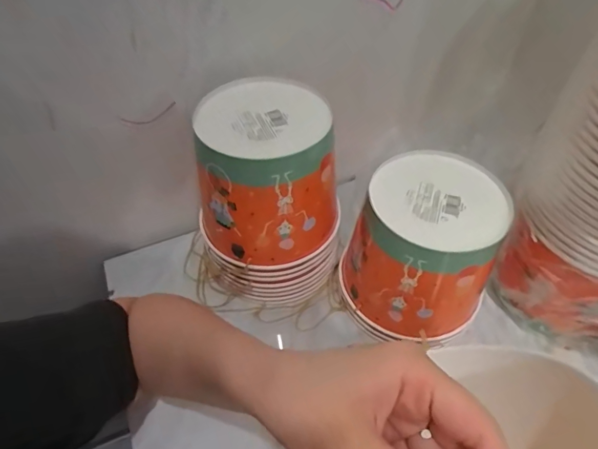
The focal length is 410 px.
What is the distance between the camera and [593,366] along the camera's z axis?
1.382 feet

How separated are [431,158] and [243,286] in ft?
0.81

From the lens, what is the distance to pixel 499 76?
0.55m

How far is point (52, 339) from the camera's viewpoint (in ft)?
1.14

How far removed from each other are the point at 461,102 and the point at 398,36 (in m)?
0.16

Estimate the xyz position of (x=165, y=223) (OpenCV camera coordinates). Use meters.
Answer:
(-0.182, -0.002, 0.552)

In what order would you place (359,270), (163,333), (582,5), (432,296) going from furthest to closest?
(582,5)
(359,270)
(432,296)
(163,333)

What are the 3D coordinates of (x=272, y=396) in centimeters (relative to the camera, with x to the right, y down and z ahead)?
(-1.3, 8.6, 20.3)

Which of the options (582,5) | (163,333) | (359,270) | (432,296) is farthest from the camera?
(582,5)

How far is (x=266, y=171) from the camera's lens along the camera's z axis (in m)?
0.34

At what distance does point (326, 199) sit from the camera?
40.3cm

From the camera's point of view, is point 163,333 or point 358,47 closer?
point 163,333

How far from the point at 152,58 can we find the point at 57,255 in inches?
12.43

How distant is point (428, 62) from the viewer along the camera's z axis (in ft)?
1.70

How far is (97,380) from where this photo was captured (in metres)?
0.35

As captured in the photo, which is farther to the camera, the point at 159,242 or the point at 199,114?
the point at 159,242

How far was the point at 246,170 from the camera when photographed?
34.4cm

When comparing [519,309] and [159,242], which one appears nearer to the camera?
[519,309]

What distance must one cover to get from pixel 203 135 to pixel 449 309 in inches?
11.09

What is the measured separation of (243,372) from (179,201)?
0.36 m

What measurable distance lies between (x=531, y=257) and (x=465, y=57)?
286 mm

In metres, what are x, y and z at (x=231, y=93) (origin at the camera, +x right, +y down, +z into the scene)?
(-0.068, -0.132, 0.407)

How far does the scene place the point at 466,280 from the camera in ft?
1.18
